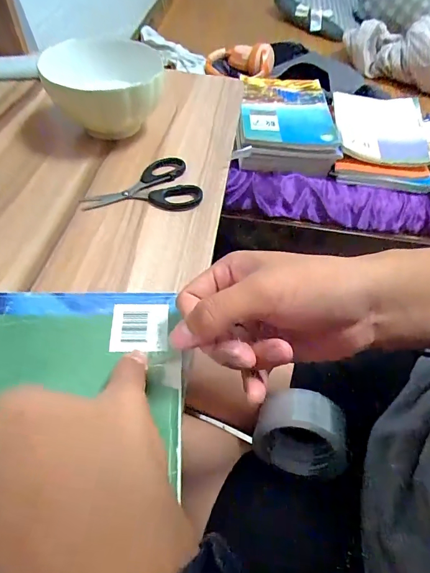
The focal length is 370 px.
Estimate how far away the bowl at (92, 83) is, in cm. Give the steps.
Edge pixels: (38, 74), (164, 74)
True size ≈ 14.0 cm
Size in the image = 164 − 38 = 126 px
Depth = focal length × true size ÷ size in the image = 370 × 14.0 ÷ 126 = 41.1 cm
